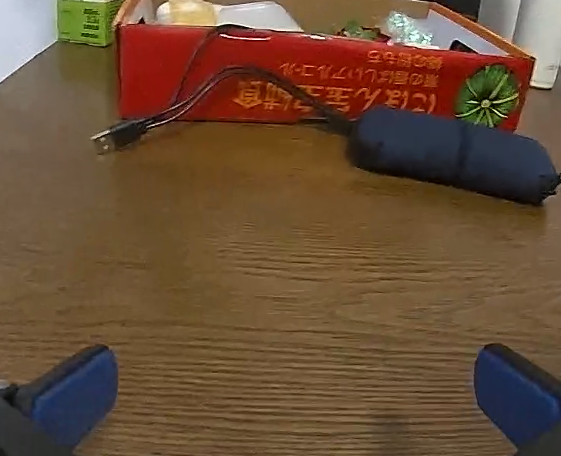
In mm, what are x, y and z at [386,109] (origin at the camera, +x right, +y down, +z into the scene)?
(73, -82, 389)

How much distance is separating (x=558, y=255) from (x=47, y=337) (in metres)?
0.273

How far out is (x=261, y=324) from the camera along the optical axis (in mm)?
242

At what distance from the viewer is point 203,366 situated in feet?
0.716

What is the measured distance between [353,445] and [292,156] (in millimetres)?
227

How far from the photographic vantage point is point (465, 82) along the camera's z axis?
0.422 meters

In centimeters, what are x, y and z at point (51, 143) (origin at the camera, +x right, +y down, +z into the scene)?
(-15.8, -5.7, 37.1)

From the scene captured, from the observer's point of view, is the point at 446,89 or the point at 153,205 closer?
the point at 153,205

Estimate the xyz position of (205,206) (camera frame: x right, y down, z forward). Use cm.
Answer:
(-4.2, -1.2, 31.9)

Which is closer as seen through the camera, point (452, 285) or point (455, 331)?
point (455, 331)

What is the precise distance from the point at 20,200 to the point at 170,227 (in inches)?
3.68

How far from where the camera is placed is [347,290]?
0.874 ft

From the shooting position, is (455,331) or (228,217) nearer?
(455,331)

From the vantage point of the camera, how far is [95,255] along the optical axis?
0.271 metres

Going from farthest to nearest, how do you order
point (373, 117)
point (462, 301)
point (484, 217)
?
point (373, 117), point (484, 217), point (462, 301)

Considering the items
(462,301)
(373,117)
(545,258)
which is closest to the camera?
(462,301)

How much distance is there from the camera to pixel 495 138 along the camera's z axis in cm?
36.9

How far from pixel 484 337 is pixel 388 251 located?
0.242ft

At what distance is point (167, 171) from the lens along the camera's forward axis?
34.8 centimetres

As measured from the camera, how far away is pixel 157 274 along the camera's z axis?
10.41 inches

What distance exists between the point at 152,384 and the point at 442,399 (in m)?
0.112

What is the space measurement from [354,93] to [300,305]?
215 mm

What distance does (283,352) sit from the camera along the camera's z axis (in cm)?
23.0
